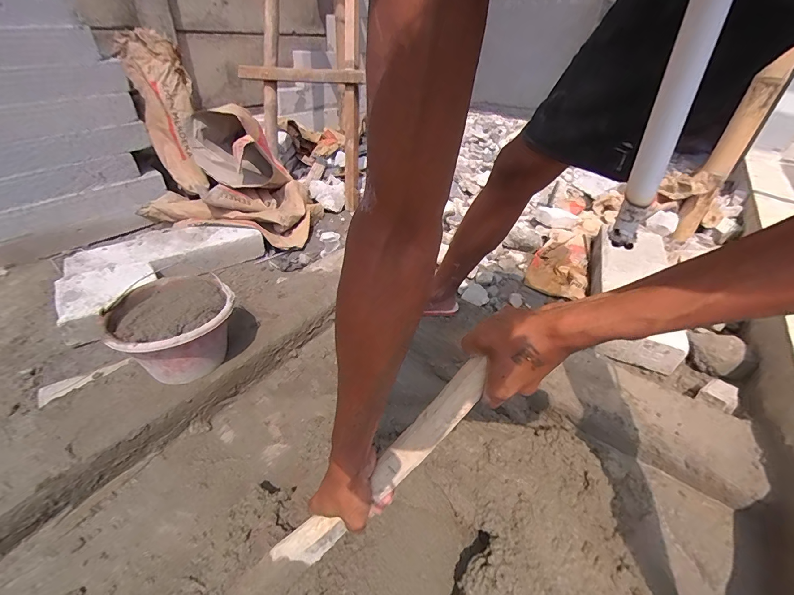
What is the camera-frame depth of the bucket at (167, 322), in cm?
80.5
